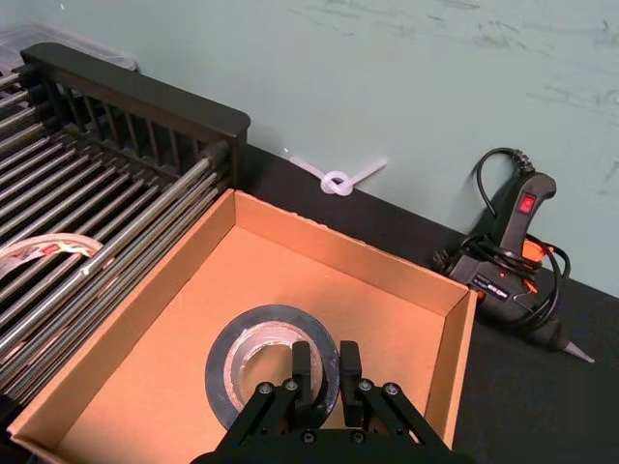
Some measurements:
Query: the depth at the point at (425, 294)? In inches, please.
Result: About 11.2 in.
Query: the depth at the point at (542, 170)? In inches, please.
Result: About 11.1 in.
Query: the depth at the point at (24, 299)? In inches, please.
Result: About 9.9 in.
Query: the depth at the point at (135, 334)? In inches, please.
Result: About 9.6 in.
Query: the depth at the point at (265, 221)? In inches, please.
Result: About 12.2 in.
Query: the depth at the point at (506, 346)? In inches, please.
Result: About 11.1 in.
